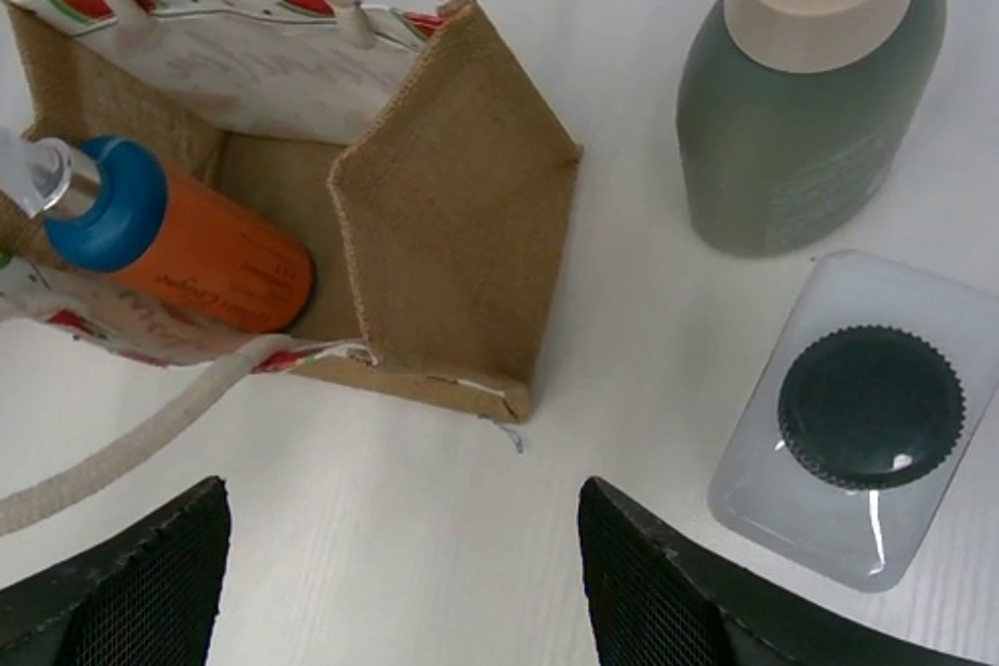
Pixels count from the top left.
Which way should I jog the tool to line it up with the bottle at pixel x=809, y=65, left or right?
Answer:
Looks like right.
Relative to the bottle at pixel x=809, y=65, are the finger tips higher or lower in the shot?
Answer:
The finger tips are lower in the shot.
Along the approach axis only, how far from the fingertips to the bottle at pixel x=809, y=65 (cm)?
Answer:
12.5 centimeters or so.
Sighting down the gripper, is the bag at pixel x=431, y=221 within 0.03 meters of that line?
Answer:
no
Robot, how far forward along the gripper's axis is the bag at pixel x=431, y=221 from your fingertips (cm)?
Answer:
Still 15.0 centimeters.
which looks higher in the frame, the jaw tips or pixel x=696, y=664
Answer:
The jaw tips are higher in the frame.
